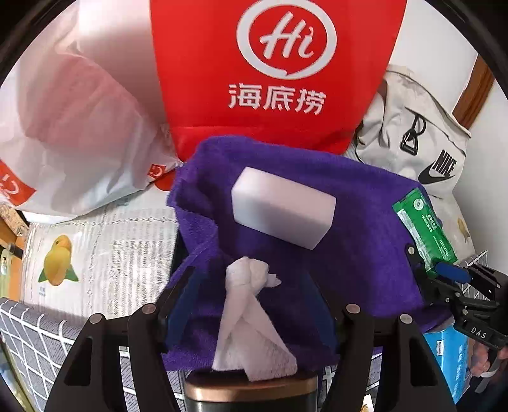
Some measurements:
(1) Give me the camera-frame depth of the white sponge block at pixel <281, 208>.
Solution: Approximately 0.145 m.
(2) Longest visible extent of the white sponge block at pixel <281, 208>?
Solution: Approximately 0.081 m.
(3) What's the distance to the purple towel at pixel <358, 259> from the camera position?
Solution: Approximately 0.182 m.
